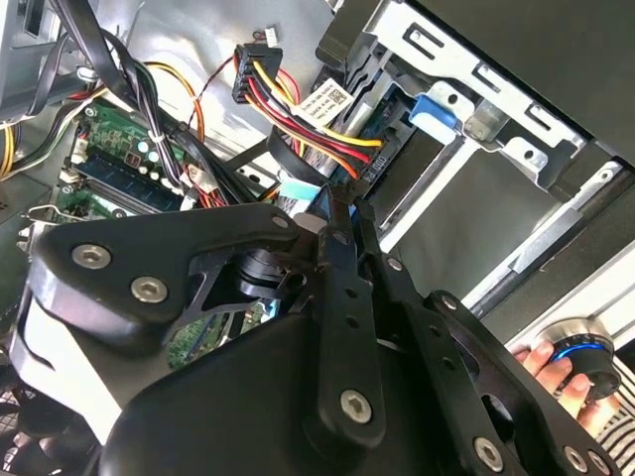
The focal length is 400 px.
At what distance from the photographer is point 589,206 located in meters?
0.138

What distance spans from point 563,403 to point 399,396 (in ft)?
1.179

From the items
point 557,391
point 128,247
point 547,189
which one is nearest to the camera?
point 128,247

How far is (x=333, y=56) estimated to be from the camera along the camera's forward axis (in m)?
0.117

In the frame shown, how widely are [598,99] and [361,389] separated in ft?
0.372

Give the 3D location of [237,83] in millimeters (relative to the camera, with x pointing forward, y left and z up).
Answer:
(157, 31, 61)

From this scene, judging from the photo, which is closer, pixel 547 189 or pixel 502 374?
pixel 502 374

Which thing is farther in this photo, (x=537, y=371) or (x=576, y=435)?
(x=537, y=371)

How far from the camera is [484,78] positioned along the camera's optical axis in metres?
0.119

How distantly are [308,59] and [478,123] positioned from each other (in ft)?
0.543

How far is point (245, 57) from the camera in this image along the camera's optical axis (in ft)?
0.483

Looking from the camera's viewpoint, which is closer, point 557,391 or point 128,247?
point 128,247

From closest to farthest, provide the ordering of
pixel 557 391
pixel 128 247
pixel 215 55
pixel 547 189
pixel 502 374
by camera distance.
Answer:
pixel 128 247 → pixel 502 374 → pixel 547 189 → pixel 215 55 → pixel 557 391

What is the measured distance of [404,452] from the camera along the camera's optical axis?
0.217 ft

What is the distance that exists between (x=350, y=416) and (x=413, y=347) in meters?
0.032

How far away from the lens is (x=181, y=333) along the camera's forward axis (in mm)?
395

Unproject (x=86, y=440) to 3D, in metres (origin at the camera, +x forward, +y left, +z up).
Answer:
(0.321, 0.189, -0.169)

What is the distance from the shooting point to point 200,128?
0.271 metres

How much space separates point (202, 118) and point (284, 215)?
186 millimetres

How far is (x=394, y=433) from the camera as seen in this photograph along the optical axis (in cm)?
6.9

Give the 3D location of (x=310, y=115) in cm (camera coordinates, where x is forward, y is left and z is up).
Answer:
(14.7, 0.2, 4.5)

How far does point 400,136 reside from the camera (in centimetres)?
14.6

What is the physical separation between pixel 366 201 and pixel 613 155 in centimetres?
8.4
